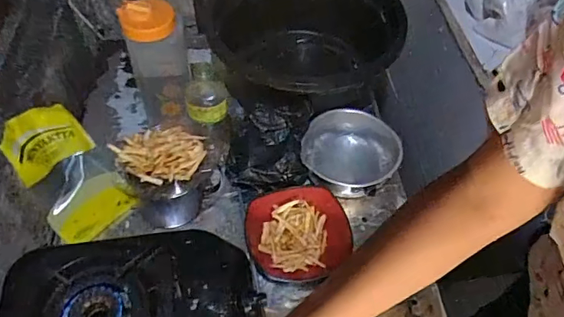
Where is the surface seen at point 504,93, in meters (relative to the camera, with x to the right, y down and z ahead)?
(0.157, -0.046, 0.322)

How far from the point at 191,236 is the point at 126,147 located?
0.206m

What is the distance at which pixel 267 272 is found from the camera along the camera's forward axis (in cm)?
79.7

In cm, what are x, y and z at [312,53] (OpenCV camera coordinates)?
(7.9, -27.3, 118.1)

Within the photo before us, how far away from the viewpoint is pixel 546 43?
0.908 ft

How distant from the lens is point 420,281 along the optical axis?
0.408m

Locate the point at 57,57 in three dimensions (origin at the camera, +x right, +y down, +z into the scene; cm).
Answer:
(-49.6, -22.2, 100.4)

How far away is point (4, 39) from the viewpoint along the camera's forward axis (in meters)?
0.893

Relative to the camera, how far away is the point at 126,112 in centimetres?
104.1

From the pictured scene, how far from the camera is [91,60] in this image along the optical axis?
109.6 cm

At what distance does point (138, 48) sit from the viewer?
0.807m

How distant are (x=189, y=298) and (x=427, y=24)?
0.805 meters

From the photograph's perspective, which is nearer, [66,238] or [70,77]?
[66,238]

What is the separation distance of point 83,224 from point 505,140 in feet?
2.483

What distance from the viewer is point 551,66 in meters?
0.274

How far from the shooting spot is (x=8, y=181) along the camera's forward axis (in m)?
0.789

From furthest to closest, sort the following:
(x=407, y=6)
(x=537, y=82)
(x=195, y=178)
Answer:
(x=407, y=6) → (x=195, y=178) → (x=537, y=82)

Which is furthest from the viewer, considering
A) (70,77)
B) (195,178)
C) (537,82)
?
(70,77)

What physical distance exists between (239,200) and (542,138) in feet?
2.171

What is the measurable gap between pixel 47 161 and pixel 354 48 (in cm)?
76.9

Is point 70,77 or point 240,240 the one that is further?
point 70,77

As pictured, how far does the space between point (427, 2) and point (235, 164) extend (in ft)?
2.061

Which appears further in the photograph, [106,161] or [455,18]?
[455,18]
